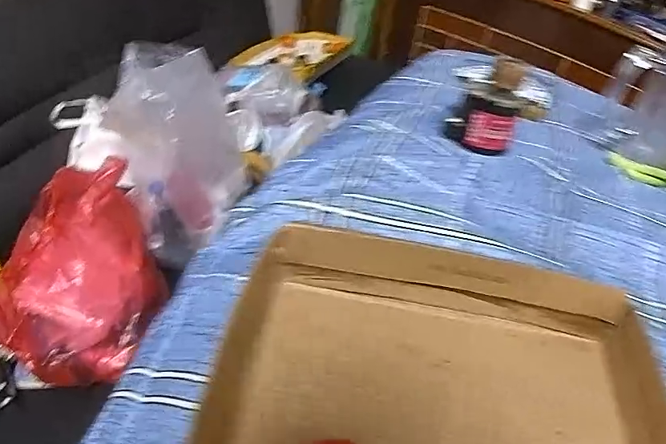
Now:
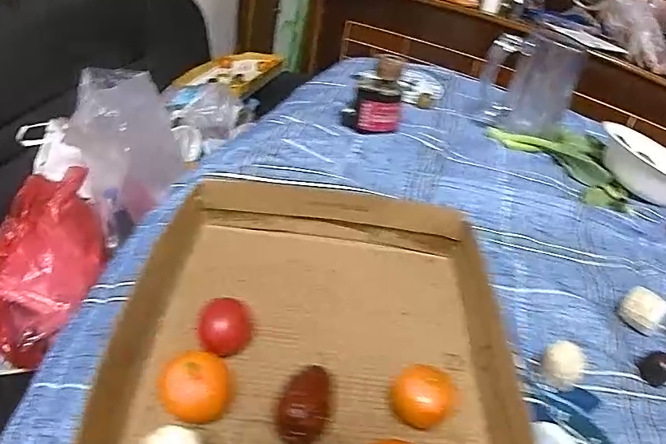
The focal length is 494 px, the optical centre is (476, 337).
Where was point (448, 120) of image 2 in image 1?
[562, 138]
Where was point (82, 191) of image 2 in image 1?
[122, 182]
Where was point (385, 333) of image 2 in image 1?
out of view
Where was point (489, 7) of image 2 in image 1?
[581, 3]
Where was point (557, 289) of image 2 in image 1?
out of view
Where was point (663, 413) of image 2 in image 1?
out of view
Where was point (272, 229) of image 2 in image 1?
[379, 295]
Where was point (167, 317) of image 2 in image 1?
[242, 441]
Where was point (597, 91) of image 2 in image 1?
out of view
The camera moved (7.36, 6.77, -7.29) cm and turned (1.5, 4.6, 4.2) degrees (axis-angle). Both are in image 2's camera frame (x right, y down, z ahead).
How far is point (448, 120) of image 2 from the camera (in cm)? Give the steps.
In image 1: (562, 138)
Lens distortion: too large to triangulate
Estimated depth ≈ 59.0 cm
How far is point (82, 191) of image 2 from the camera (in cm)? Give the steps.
In image 1: (122, 182)
Lens distortion: too large to triangulate
Estimated depth ≈ 56.1 cm
